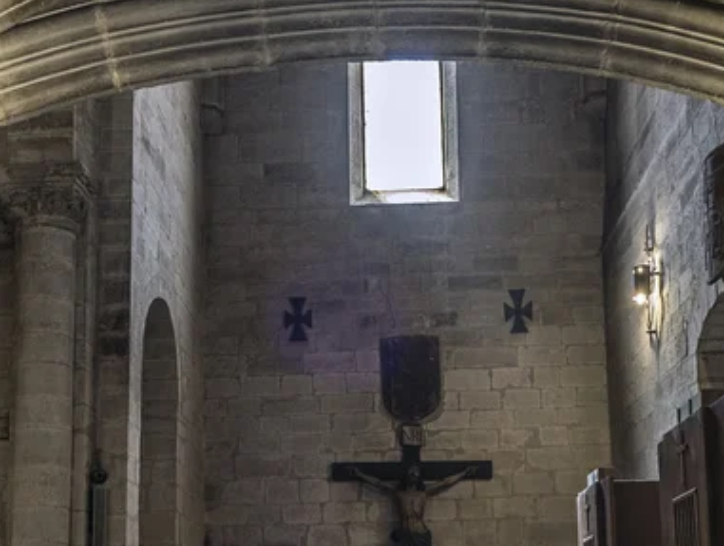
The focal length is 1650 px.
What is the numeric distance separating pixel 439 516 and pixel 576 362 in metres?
1.86

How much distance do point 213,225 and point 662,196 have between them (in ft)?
16.3

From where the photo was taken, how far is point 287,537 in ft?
47.9

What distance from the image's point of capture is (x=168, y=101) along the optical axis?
1331cm

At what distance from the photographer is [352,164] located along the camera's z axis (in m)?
15.4

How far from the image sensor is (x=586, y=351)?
14937 millimetres

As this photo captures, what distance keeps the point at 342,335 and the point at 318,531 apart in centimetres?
177

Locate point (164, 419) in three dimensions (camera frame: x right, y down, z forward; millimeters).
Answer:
(-1578, 1169, 13218)

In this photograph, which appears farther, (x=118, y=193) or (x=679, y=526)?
(x=118, y=193)

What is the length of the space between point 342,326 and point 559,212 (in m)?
2.25

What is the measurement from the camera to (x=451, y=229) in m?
15.2

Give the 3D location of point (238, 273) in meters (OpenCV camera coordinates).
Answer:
(-1.13, 0.00, 15.16)

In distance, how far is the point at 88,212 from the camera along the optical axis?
439 inches

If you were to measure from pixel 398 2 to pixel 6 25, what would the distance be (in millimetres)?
1756

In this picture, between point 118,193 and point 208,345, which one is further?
point 208,345

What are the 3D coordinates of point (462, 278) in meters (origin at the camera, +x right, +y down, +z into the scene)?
(0.92, 0.05, 15.12)

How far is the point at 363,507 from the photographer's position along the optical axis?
14618 millimetres

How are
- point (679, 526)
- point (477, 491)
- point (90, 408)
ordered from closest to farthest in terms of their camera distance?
1. point (679, 526)
2. point (90, 408)
3. point (477, 491)

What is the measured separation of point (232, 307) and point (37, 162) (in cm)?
451

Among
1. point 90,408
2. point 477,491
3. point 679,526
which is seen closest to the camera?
point 679,526

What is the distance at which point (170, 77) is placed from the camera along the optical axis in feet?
24.6

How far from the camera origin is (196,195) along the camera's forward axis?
1487cm

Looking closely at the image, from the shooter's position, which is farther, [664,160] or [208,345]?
[208,345]
